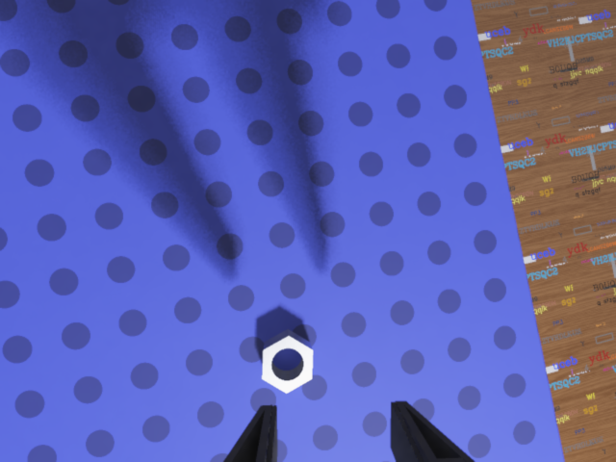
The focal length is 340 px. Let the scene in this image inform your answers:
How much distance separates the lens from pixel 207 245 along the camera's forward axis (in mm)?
139

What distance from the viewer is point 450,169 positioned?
0.15 m

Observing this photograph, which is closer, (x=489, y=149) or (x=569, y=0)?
(x=489, y=149)

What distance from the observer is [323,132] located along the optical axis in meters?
0.14

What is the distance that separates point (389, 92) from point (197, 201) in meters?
0.09

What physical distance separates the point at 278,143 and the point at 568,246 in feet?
4.21

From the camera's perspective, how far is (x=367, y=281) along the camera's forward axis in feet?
0.48

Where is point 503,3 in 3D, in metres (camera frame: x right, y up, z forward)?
(0.625, 0.727, 1.079)

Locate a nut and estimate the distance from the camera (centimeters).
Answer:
[293,374], 13.7 centimeters

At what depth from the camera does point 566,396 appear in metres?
1.09

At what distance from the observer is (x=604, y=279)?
1.11 m

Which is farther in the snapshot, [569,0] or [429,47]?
[569,0]

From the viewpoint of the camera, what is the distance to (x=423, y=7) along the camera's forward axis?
0.15 metres

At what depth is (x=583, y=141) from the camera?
110.4cm

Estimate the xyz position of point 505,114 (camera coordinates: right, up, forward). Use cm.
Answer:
(63.0, 37.3, 107.8)

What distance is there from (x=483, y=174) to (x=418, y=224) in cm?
3.8

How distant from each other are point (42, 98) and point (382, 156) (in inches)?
5.48
